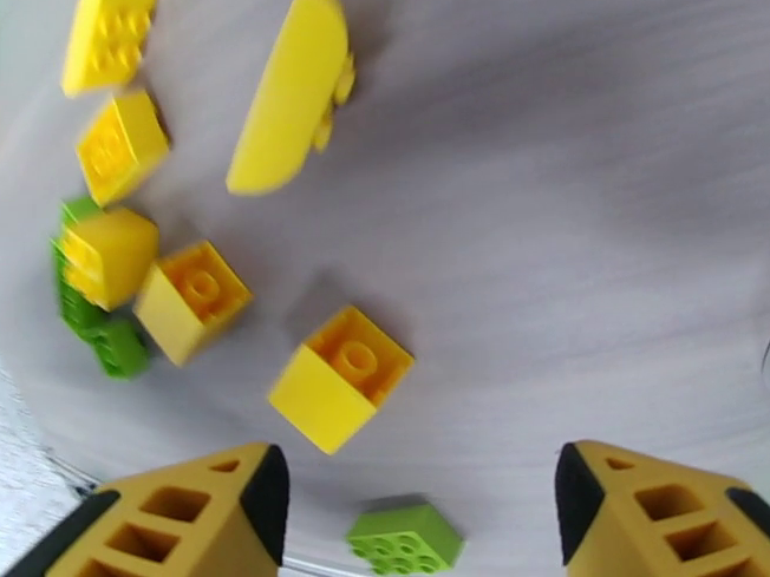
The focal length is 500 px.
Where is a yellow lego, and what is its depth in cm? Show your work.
Position in the image: (346, 368)
Edge pixels: (300, 345), (376, 411)
Span in pixels = sqrt((376 - 300)^2 + (411 - 345)^2) = 101 px
Physical span: about 3.2 cm
Distance = focal length * physical span / span in pixels = 500 * 3.2 / 101 = 15.8 cm
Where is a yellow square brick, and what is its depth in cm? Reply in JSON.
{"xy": [123, 146], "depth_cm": 17.8}
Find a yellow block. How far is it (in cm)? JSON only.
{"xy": [191, 296], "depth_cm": 17.5}
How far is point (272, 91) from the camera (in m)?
0.125
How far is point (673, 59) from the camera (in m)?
0.117
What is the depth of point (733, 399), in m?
0.136
